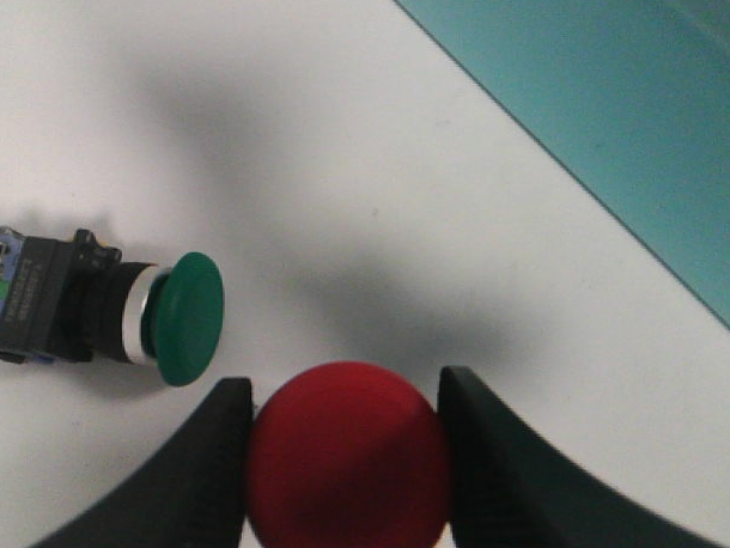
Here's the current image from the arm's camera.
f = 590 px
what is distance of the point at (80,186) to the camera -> approx. 21.0 centimeters
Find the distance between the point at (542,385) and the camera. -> approx. 19.0 centimeters
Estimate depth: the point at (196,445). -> approx. 8.6 centimeters
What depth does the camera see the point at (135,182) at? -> approx. 21.0 centimeters
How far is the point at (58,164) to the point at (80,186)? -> approx. 1.3 centimeters
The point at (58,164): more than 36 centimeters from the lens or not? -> no
